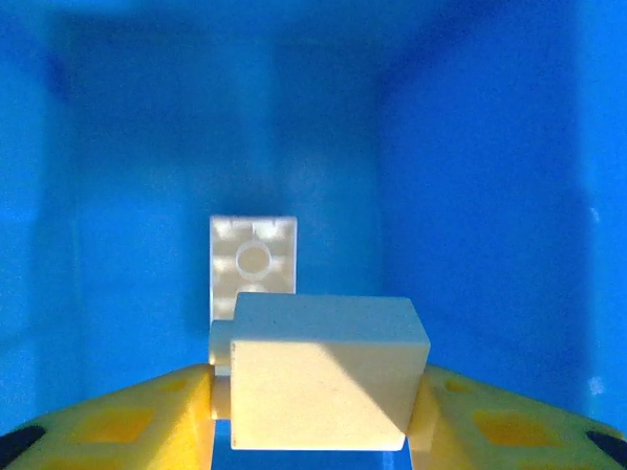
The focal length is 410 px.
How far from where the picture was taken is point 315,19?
0.524 feet

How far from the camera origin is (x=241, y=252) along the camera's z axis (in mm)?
151

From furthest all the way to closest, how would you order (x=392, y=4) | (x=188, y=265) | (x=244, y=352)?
(x=188, y=265)
(x=392, y=4)
(x=244, y=352)

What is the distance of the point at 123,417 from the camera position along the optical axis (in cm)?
6.8

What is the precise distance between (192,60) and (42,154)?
0.223 feet

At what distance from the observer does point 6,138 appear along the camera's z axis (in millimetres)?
127

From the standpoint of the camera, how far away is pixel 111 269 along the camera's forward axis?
163mm

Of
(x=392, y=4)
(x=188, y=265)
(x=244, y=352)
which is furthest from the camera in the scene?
(x=188, y=265)

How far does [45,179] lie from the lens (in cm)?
14.8

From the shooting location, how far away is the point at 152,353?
0.547 ft

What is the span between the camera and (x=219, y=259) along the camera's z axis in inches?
5.92

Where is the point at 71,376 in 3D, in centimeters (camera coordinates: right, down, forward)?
(-9.5, 5.6, 15.7)

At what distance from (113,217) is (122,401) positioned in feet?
0.359

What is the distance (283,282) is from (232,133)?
66mm

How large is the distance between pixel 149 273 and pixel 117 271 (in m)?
0.012

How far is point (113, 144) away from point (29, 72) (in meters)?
0.036

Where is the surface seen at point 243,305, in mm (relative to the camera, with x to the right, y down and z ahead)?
(-15, 15, 85)

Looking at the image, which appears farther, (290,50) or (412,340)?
(290,50)

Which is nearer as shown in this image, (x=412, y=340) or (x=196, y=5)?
(x=412, y=340)

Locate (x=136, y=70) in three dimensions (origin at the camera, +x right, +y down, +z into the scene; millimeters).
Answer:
(-71, -66, 162)

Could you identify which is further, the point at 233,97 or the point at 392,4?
the point at 233,97

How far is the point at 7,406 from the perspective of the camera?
0.405 ft

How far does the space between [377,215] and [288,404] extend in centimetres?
11.2
